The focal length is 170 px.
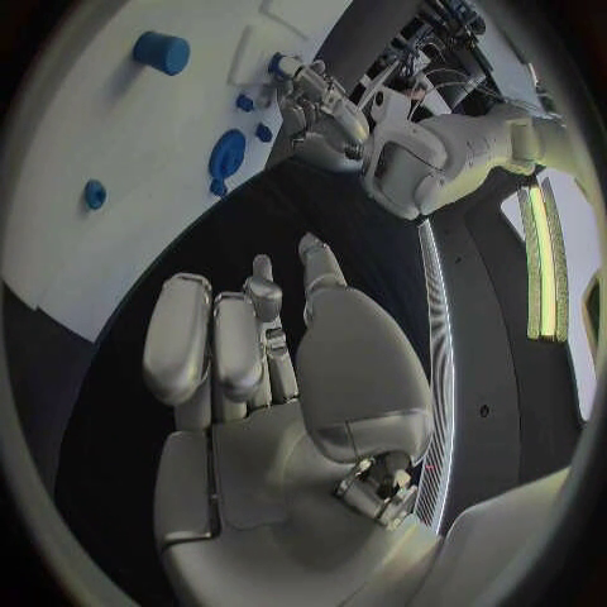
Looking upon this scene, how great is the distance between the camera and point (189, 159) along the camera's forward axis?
135 mm

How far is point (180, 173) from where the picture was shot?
0.446 feet

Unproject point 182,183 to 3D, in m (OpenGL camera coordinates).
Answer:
(-0.134, 0.110, -0.150)

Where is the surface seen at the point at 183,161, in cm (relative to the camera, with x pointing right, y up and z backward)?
(-12.0, 11.8, -12.9)

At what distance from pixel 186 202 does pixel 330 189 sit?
116.5 cm

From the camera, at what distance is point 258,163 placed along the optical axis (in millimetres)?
298

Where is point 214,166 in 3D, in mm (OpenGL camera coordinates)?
(-105, 135, -169)

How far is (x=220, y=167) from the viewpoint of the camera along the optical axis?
18.1 centimetres

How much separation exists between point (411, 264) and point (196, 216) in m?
1.886

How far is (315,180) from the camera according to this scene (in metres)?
1.062

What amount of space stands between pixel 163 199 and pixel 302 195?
0.930m

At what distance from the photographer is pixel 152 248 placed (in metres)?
0.161

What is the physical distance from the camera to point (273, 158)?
34.2cm

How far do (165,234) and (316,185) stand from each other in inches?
42.87

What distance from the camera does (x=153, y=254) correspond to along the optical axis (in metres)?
0.170

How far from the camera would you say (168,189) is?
13.4 centimetres
